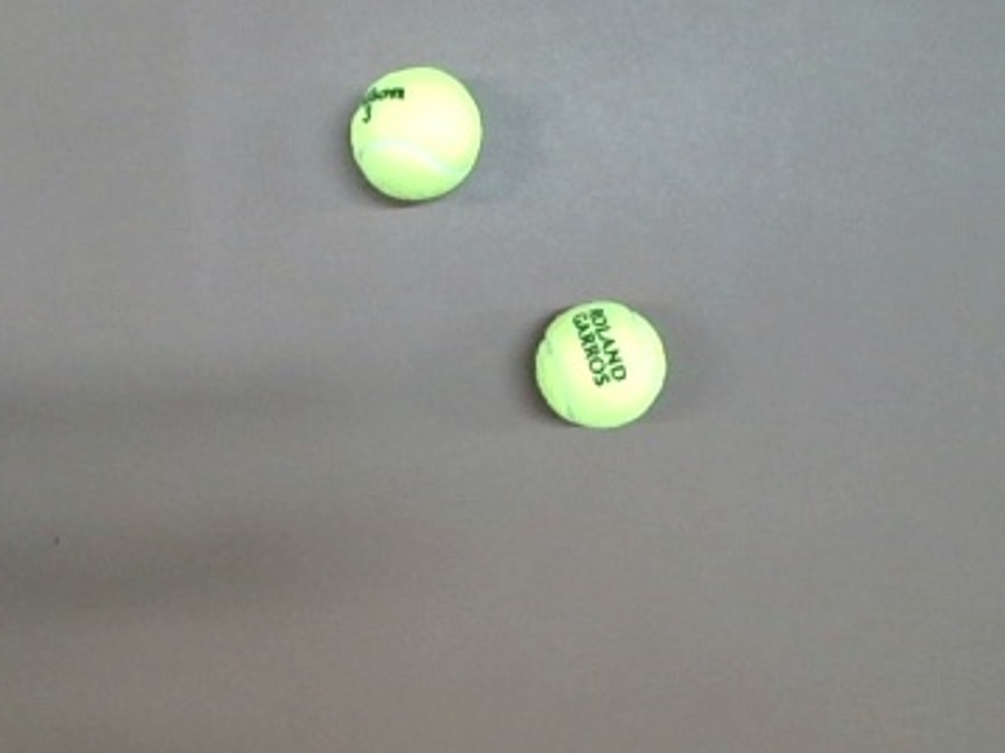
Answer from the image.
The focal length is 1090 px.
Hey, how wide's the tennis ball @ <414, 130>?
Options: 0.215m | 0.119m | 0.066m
0.066m

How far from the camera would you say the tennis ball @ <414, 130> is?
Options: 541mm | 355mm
541mm

